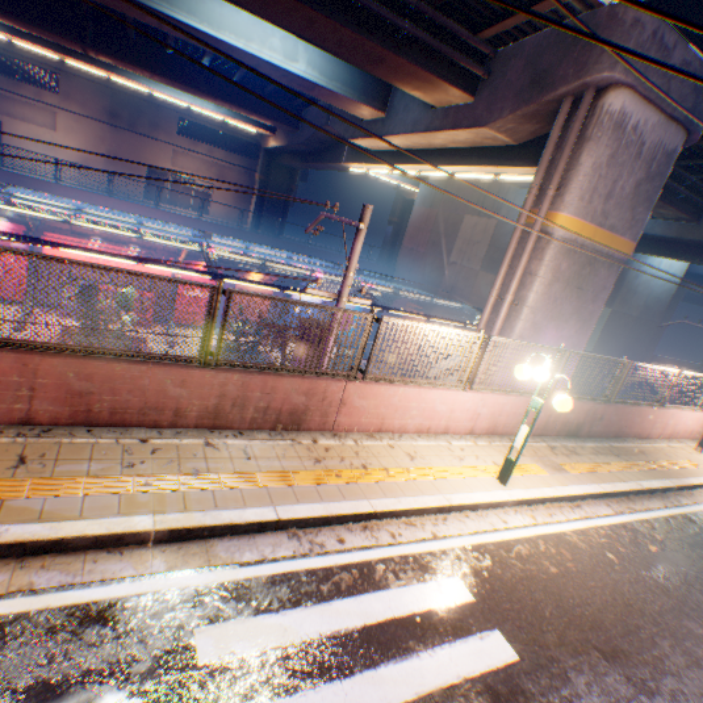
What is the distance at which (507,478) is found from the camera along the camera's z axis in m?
7.35

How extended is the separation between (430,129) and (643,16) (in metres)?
6.37

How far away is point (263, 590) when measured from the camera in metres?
4.34

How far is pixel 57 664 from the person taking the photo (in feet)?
10.6

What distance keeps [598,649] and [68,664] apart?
5379 mm

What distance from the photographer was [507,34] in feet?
38.3

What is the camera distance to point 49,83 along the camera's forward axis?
37217 millimetres

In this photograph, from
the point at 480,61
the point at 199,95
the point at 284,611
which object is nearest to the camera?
the point at 284,611

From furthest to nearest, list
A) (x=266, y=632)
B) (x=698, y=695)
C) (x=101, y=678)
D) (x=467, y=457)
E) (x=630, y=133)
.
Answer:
(x=630, y=133)
(x=467, y=457)
(x=698, y=695)
(x=266, y=632)
(x=101, y=678)

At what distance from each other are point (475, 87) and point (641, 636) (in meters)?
13.2

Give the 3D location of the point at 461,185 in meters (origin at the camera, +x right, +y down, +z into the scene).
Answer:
(7.28, -10.90, 27.82)

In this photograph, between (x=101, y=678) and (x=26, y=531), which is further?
(x=26, y=531)

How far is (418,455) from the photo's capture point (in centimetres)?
760

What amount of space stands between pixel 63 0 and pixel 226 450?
83.1 feet

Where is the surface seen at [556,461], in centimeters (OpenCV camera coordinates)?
(443, 239, 906)

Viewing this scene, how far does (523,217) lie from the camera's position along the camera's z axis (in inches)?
422

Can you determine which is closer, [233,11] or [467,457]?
[467,457]

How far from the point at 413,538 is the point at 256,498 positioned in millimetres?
2201

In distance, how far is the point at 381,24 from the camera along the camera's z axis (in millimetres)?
10617

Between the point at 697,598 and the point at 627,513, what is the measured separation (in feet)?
6.68

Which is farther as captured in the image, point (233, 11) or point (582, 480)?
point (233, 11)

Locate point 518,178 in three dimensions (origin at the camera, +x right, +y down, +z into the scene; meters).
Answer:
(5.31, -5.50, 13.41)

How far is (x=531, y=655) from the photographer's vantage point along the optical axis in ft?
14.8
